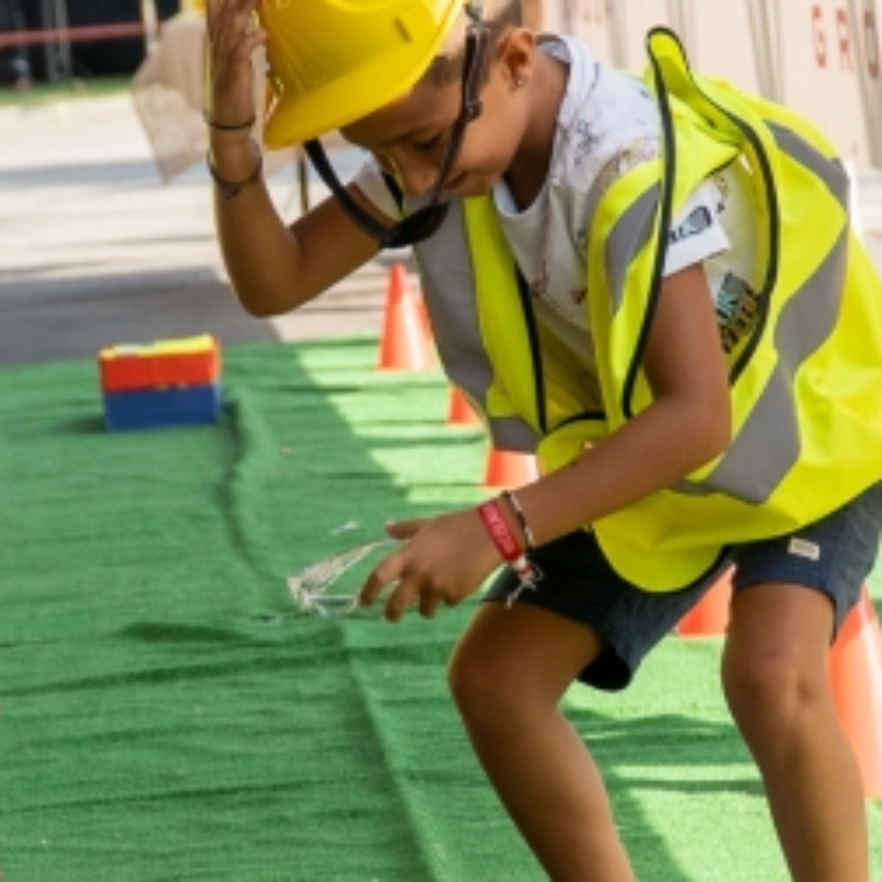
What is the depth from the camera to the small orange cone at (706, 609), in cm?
1046.5
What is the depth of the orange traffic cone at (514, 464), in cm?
1335.7
